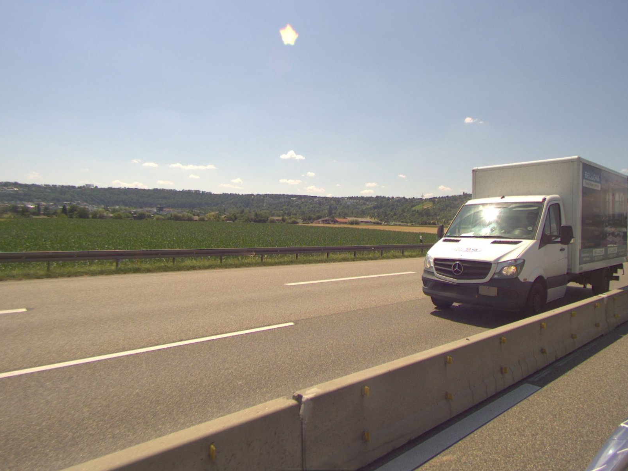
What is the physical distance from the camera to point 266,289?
992 cm

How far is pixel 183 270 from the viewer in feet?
47.4

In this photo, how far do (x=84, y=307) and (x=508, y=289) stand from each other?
7.67m

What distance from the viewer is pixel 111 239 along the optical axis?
43645 millimetres

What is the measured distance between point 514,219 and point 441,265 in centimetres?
222

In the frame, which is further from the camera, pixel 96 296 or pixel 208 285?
pixel 208 285

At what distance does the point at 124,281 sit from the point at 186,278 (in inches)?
66.4

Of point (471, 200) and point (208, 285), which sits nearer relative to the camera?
point (471, 200)

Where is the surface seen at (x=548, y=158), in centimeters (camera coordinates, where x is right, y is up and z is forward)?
(490, 155, 805)

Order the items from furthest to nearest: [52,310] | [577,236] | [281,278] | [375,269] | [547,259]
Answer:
1. [375,269]
2. [281,278]
3. [577,236]
4. [52,310]
5. [547,259]

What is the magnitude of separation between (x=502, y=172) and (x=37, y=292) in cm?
1108

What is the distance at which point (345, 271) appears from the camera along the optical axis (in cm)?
1446

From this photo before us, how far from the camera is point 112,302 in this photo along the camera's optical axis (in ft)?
26.3

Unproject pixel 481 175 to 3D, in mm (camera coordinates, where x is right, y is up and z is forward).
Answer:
(4003, 1377, 9252)

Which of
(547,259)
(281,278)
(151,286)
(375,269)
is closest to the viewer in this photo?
(547,259)

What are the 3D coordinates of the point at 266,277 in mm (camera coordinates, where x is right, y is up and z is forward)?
(-1487, -1274, 12305)

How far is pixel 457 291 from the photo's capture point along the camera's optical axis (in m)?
7.05

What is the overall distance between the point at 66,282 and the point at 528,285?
37.1ft

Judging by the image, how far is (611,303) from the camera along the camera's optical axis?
19.6 feet

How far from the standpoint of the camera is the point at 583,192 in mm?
7592

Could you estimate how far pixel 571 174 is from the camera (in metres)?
7.77

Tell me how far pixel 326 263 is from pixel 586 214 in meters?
11.6

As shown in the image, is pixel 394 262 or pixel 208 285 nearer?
pixel 208 285
